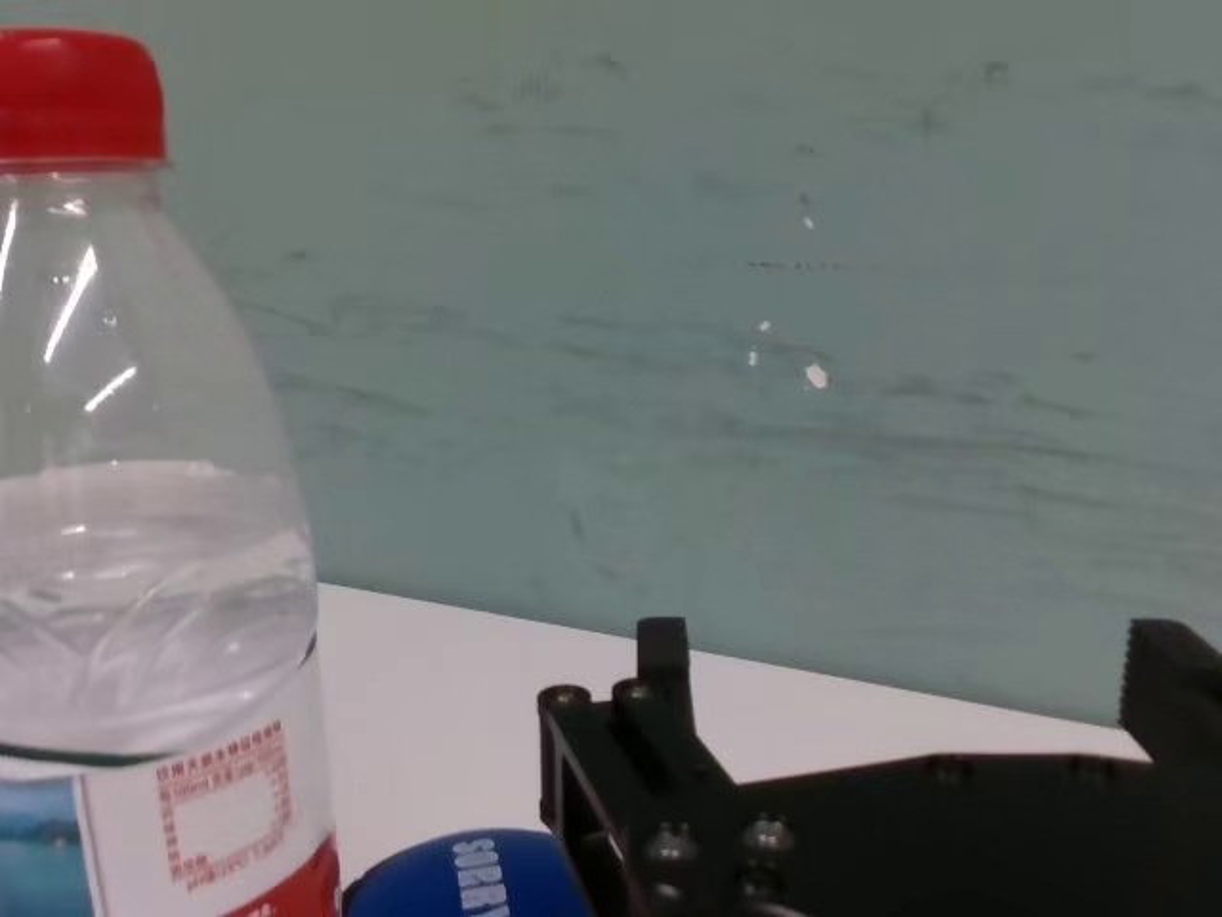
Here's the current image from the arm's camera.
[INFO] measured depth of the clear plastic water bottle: 0.173 m
